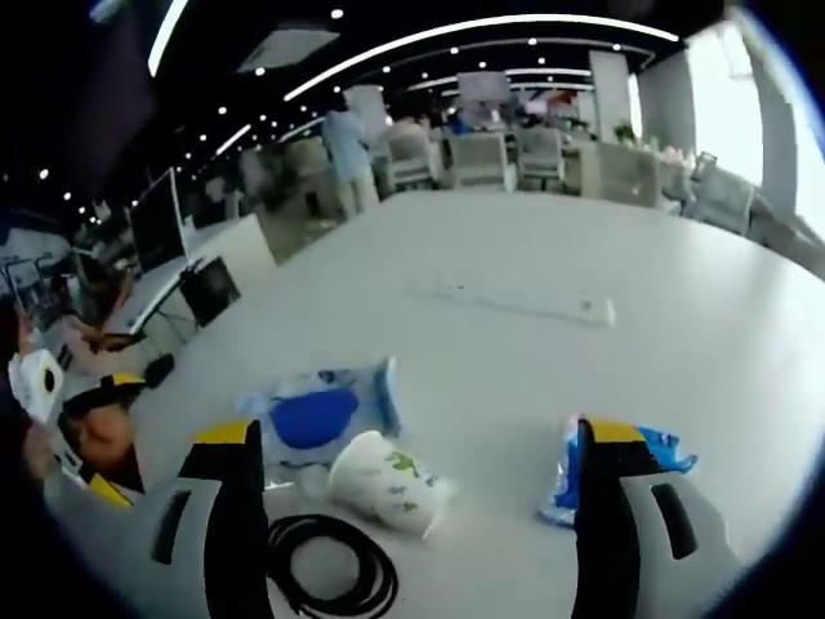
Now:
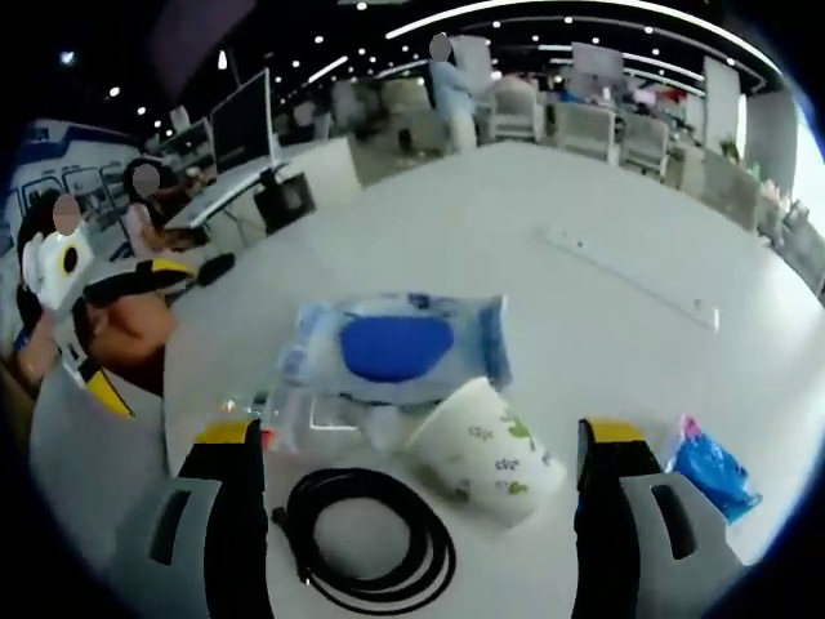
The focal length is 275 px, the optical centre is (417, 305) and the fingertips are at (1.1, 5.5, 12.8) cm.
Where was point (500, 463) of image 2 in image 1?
[390, 491]
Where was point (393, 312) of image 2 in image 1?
[308, 390]
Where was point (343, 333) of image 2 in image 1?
[273, 414]
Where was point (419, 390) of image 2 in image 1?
[336, 448]
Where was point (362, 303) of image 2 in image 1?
[284, 387]
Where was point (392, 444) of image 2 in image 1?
[325, 492]
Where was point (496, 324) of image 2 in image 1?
[385, 384]
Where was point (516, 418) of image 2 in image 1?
[402, 456]
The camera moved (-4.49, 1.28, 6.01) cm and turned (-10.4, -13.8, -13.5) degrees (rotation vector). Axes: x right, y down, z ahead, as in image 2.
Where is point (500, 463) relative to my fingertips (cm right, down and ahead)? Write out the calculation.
Same point in image 1: (390, 491)
Lens distortion: too large to triangulate
Depth: about 11.7 cm
Right of the camera: about 4.2 cm
Down from the camera: about 8.0 cm
Offset = (right, down, depth) - fingertips = (4.2, 8.0, 11.7) - (1.1, 5.5, 12.8) = (3.1, 2.5, -1.1) cm
If I closed now, would that point be between the fingertips? no
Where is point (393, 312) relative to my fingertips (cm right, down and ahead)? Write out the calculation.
Same point in image 1: (308, 390)
Lens distortion: too large to triangulate
Depth: about 28.1 cm
Right of the camera = (x - centre x) * depth / focal length = (393 - 417) * 28.1 / 275 = -2.5 cm
Down from the camera = (y - centre y) * depth / focal length = (312 - 305) * 28.1 / 275 = 0.7 cm
Offset = (right, down, depth) - fingertips = (-2.5, 0.7, 28.1) - (1.1, 5.5, 12.8) = (-3.6, -4.8, 15.3) cm
If I closed now, would that point be between the fingertips? no
